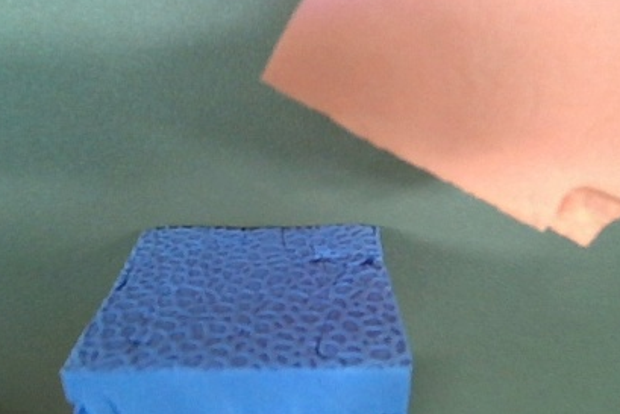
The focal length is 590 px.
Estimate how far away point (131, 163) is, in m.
0.147
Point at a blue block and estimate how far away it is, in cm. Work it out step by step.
Pixel: (238, 376)
Edge pixels: (72, 401), (407, 401)
Apparent size = 407 - 72 = 335 px
Actual size ≈ 5.8 cm
Distance from the camera = focal length * actual size / apparent size = 590 * 5.8 / 335 = 10.2 cm
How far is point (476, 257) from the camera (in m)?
0.153
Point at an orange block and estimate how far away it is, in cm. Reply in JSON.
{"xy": [541, 25], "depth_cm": 7.6}
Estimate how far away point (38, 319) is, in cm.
16.7
